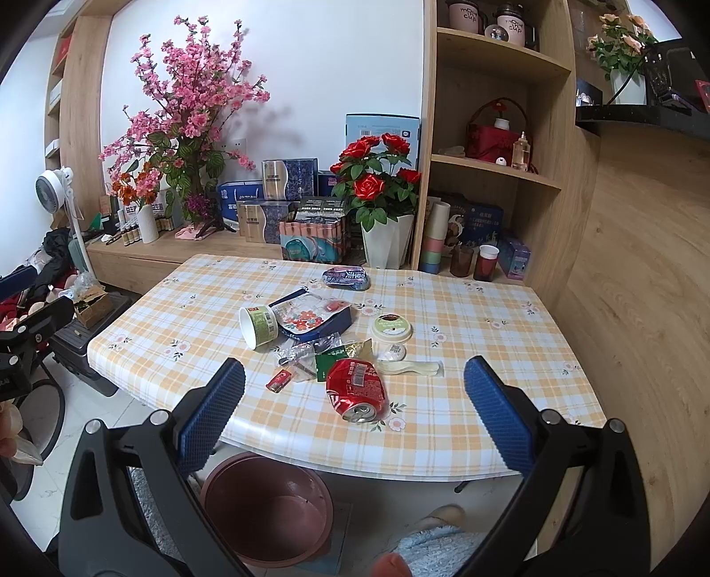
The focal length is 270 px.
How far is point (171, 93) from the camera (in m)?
0.685
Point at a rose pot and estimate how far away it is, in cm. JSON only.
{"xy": [385, 241], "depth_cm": 81.1}
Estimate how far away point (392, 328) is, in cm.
56.3
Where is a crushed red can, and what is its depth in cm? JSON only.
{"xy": [353, 385], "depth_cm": 41.7}
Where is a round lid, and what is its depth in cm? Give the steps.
Location: (393, 329)
Endpoints: (370, 328), (412, 328)
Span in pixels = 412 - 370 = 42 px
Real span ≈ 8.8 cm
Depth = focal length × real span / span in pixels = 270 × 8.8 / 42 = 56.6 cm
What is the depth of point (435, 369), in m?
0.474
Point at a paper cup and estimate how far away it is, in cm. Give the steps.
Location: (260, 327)
Endpoints: (255, 306), (262, 344)
Span in pixels = √((262 - 255)² + (344 - 306)²) = 39 px
Real span ≈ 7.4 cm
Depth = focal length × real span / span in pixels = 270 × 7.4 / 39 = 51.2 cm
